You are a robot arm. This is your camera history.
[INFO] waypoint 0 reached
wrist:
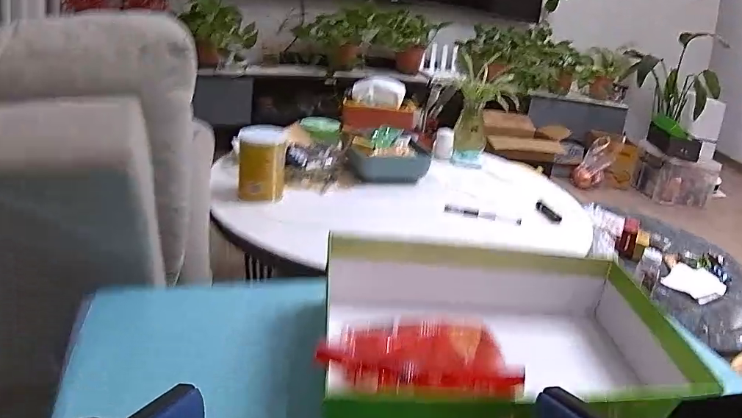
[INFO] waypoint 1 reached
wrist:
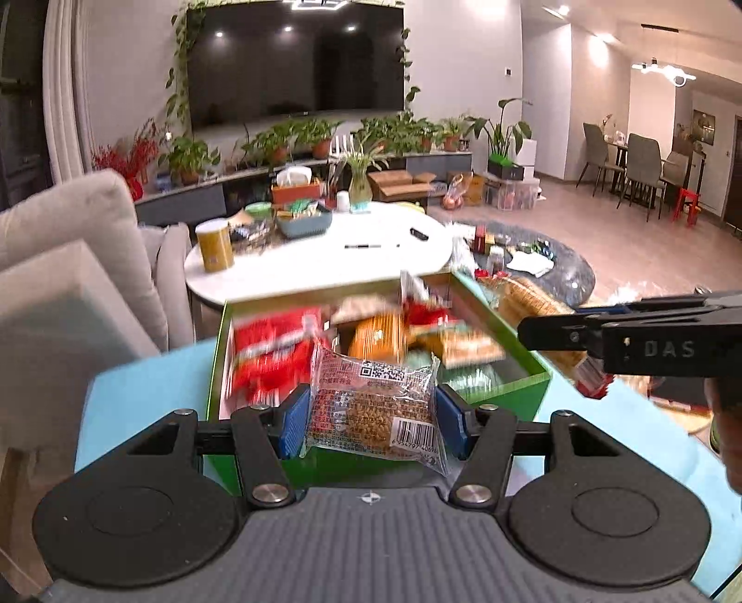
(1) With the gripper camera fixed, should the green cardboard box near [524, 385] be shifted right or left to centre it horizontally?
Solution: Left.
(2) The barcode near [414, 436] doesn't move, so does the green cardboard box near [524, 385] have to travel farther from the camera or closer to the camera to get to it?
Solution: Closer.
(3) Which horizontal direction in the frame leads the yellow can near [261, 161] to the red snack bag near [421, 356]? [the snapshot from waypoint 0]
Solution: Right.
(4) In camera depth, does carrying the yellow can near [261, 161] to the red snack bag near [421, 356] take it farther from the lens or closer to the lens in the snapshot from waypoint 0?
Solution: Closer.
